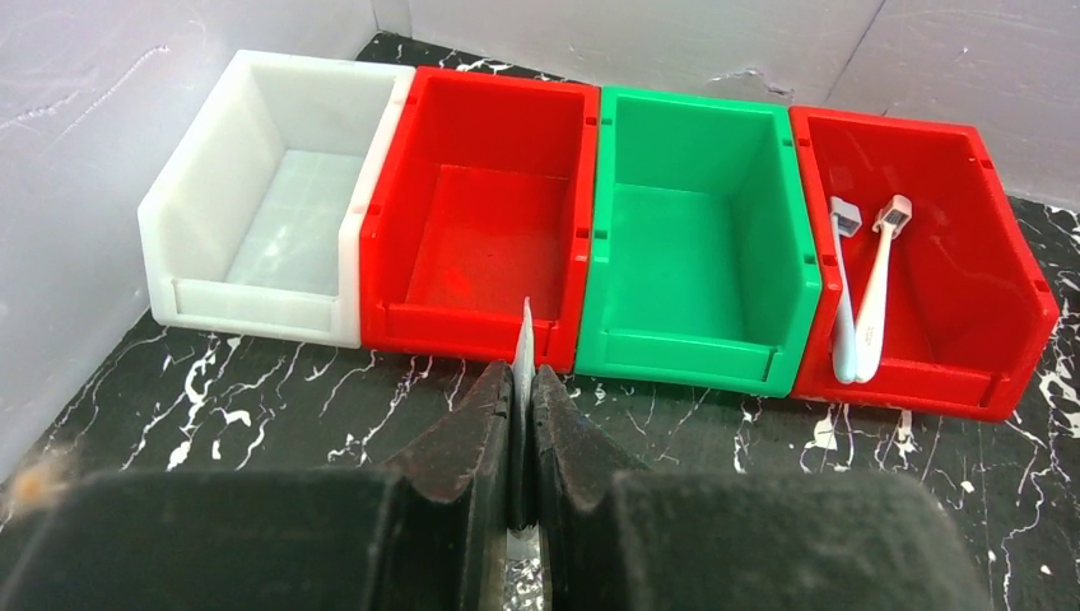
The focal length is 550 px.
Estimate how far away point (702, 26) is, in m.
0.420
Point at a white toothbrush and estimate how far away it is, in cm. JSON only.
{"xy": [894, 215], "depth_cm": 37.8}
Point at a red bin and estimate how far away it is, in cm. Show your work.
Location: (969, 304)
Opposite edges: (818, 264), (1035, 263)
Size in pixels = √((1035 − 818)² + (264 − 263)²) = 217 px
Physical size ≈ 12.0 cm
Depth = focal length × physical size ÷ size in pixels = 550 × 12.0 ÷ 217 = 30.4 cm
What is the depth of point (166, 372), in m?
0.326
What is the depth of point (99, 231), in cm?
31.2
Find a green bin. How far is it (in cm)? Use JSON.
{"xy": [703, 292], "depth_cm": 36.6}
